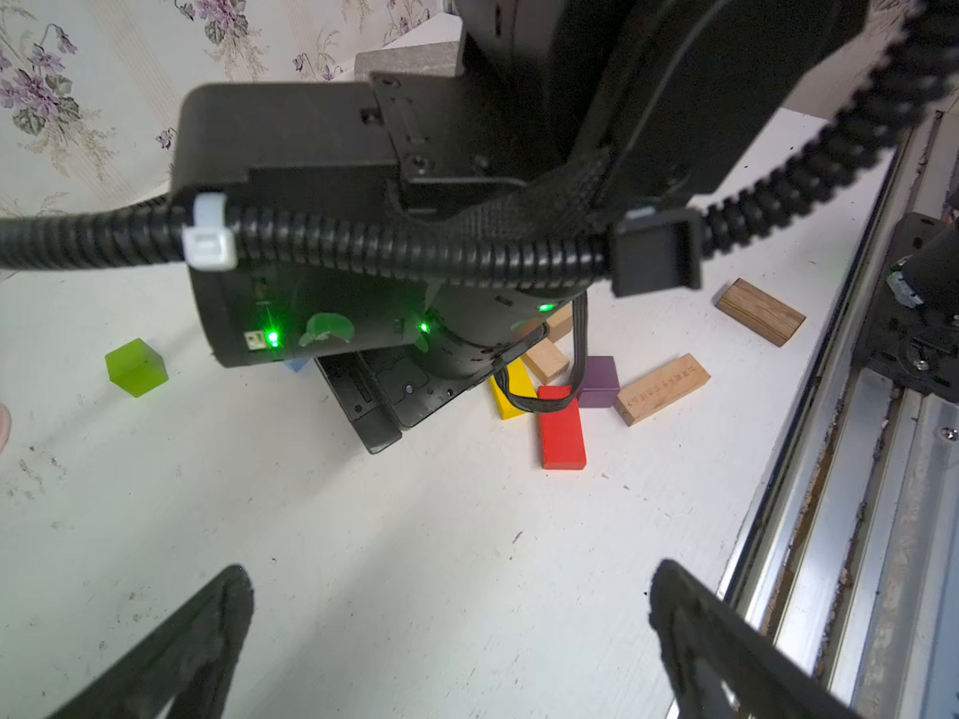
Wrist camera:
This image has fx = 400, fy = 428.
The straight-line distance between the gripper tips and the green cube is 36.5 cm.
